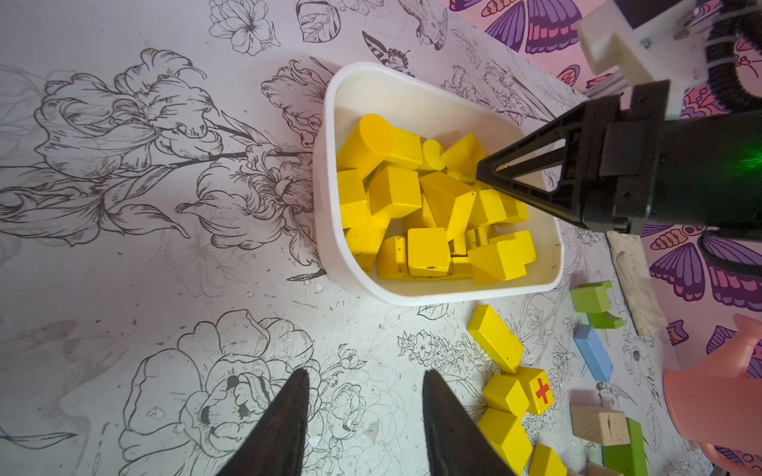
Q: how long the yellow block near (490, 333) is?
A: 65 millimetres
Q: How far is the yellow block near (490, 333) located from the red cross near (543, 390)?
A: 69 millimetres
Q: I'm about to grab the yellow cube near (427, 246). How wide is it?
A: 31 millimetres
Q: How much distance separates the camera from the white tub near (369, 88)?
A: 207 millimetres
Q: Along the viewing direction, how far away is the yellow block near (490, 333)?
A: 257 millimetres
